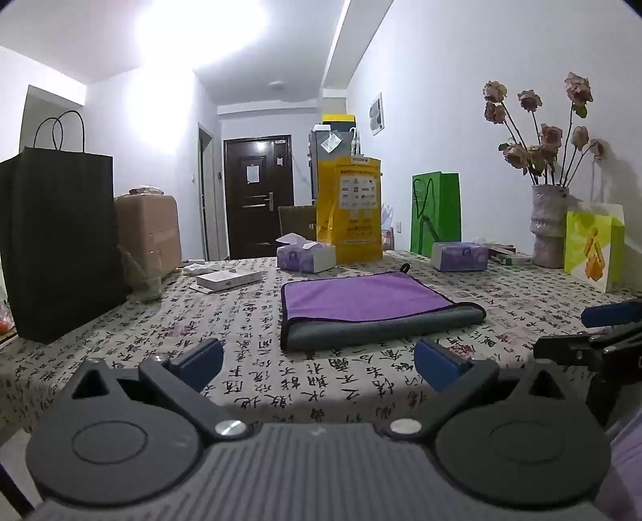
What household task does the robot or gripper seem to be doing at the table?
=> Folding a cloth
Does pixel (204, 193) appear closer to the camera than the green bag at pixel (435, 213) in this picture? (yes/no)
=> no
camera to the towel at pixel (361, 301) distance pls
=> 0.53 m
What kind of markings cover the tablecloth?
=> Black script-like characters
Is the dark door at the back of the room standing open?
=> No, the dark door is closed.
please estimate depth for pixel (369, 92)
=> 2.65 m
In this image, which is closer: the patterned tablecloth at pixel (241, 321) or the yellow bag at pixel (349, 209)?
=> the patterned tablecloth
